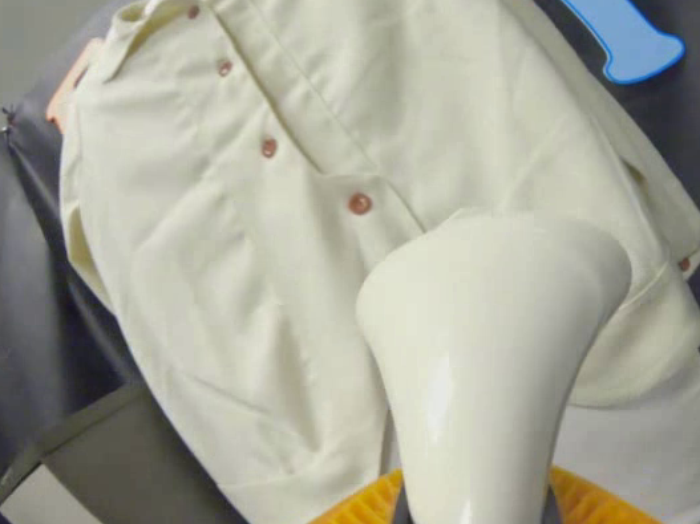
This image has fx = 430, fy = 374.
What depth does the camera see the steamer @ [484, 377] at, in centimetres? 10.2
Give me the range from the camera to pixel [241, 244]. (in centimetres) 29.6
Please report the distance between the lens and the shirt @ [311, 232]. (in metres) 0.277
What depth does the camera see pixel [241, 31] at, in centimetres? 29.8
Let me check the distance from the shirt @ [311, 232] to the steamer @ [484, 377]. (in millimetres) 193
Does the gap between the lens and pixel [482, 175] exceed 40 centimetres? no
